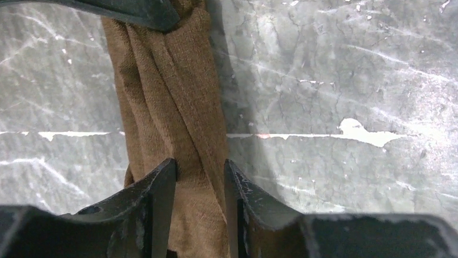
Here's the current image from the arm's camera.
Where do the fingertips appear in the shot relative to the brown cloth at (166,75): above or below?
below
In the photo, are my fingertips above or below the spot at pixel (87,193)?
above
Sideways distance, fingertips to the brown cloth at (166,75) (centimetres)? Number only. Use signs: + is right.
-2.3
